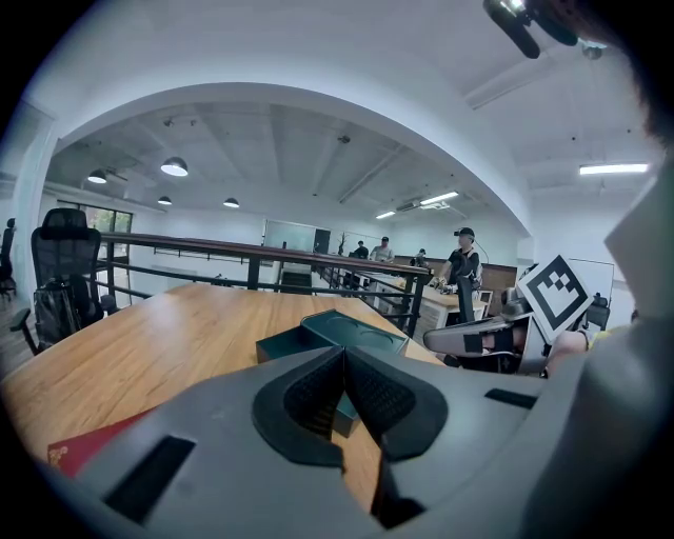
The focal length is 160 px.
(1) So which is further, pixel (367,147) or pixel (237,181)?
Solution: pixel (237,181)
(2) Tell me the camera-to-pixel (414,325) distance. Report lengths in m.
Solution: roughly 1.28 metres
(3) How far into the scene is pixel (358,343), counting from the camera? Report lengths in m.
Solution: roughly 0.33 metres
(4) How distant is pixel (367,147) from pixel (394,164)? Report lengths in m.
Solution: roughly 0.79 metres
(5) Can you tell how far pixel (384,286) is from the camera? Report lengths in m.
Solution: roughly 2.02 metres
